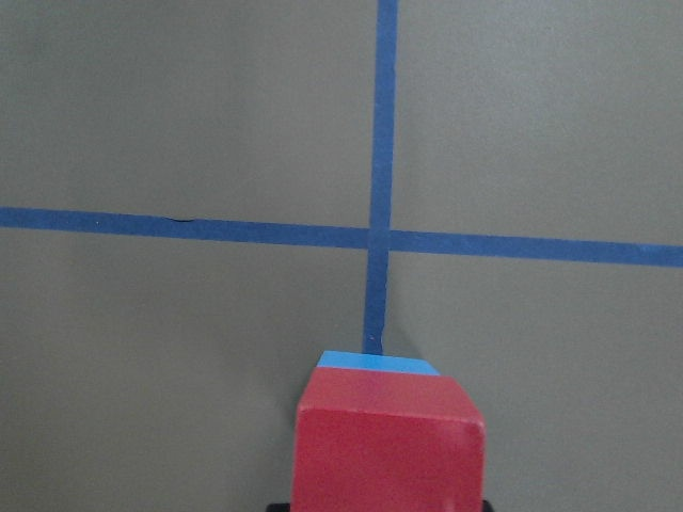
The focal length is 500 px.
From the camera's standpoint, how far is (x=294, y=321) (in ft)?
0.771

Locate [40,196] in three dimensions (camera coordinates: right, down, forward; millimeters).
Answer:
(-149, -30, 244)

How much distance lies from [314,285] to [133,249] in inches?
3.52

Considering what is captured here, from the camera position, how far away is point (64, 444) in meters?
0.236

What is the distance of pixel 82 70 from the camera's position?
24.7cm

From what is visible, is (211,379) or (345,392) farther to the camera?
(211,379)

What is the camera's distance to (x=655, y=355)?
22.7 centimetres

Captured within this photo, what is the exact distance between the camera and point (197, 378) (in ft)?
0.772

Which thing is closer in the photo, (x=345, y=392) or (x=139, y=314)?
(x=345, y=392)

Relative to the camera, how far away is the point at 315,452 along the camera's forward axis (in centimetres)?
13.6

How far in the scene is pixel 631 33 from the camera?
236 millimetres

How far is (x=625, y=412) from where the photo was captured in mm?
226

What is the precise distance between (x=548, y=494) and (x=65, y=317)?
0.793 ft

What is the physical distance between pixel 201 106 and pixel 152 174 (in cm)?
4.1

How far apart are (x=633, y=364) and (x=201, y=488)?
0.209 m

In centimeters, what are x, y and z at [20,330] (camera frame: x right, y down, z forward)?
(-15.6, 3.5, 24.0)

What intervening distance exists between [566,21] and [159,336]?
0.247 metres

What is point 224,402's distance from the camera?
0.234 metres

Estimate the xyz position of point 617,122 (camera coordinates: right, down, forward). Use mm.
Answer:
(130, -64, 234)

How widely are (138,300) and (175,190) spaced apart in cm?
5.6
